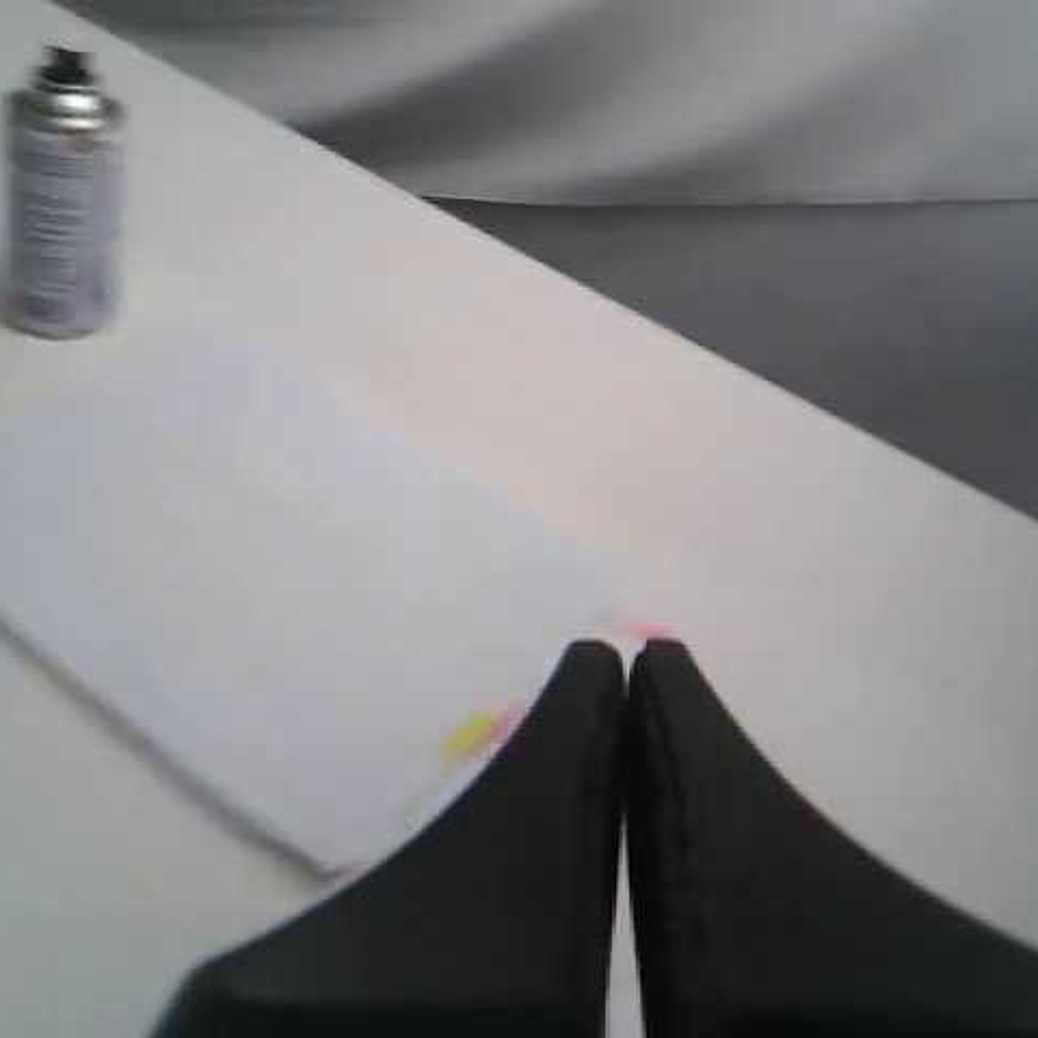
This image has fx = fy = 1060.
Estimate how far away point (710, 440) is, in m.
0.717
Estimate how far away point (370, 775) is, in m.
0.446
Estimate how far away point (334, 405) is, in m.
0.639
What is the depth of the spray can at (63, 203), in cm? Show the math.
Physical size: about 15.8 cm
Edge pixels: (63, 50), (63, 338)
Apparent size = 338 - 50 = 288 px
Depth = focal length * physical size / apparent size = 1060 * 15.8 / 288 = 58.2 cm
